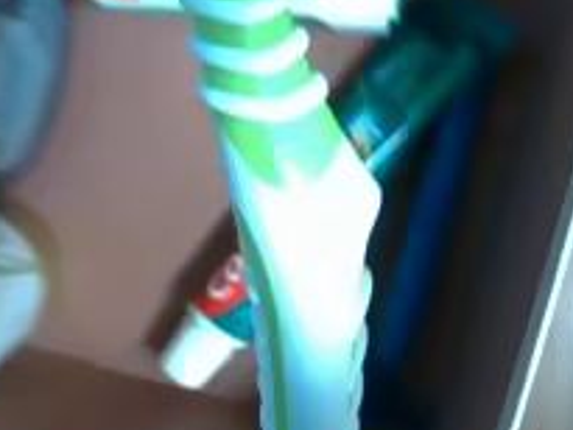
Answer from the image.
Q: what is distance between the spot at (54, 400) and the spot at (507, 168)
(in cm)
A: 15.0 centimetres.
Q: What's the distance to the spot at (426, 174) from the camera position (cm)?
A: 27.7 centimetres.
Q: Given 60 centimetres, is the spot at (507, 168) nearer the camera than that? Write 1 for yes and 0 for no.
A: 1
